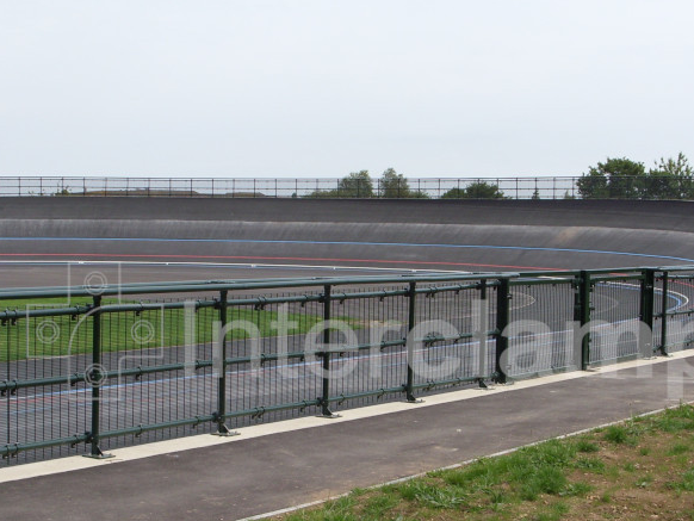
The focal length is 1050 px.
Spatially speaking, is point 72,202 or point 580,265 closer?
point 580,265

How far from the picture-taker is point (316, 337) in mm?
12431

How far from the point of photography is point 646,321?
58.8 ft

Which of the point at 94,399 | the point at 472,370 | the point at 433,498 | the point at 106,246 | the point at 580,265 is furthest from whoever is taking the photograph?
the point at 106,246

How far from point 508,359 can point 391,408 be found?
281 centimetres

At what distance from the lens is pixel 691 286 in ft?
77.1

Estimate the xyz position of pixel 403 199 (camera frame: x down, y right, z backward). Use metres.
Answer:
(-3.96, 3.72, -69.01)

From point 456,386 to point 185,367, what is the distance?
474 centimetres

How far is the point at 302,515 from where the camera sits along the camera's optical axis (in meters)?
7.85

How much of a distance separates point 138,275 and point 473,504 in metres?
39.1

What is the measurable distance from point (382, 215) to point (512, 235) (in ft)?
33.2

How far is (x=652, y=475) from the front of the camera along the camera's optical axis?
915 cm

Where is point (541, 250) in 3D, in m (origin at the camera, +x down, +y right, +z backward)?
(-0.51, 10.52, -56.35)

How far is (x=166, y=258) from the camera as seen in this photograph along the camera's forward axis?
5780 centimetres

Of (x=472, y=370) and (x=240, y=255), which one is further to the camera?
(x=240, y=255)

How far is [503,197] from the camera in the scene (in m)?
73.6

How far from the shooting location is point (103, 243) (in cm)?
6469

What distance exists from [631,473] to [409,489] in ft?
7.15

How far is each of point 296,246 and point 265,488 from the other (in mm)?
53941

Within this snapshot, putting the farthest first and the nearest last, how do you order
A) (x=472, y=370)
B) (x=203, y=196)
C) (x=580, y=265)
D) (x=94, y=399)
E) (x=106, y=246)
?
1. (x=203, y=196)
2. (x=106, y=246)
3. (x=580, y=265)
4. (x=472, y=370)
5. (x=94, y=399)

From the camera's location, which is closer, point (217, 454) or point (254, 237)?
point (217, 454)

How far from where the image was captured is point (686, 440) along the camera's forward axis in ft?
34.5

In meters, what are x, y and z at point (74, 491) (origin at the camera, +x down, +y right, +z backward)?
(1.92, -2.25, -8.68)
